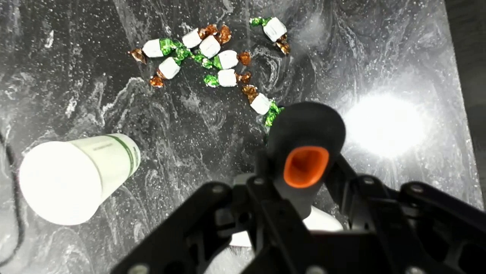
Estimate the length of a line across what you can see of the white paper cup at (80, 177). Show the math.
Physical span ~ 8.3 cm
Edges: (76, 139), (86, 220)
Span in pixels = sqrt((86 - 76)**2 + (220 - 139)**2) = 82 px
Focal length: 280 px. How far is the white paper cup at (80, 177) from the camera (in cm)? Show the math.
Depth = focal length * physical span / span in pixels = 280 * 8.3 / 82 = 28.3 cm
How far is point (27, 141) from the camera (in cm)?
39.7
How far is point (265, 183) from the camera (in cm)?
12.4
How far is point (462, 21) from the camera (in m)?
1.052
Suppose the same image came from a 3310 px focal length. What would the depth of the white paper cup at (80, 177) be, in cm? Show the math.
Depth = focal length * physical span / span in pixels = 3310 * 8.3 / 82 = 335.0 cm
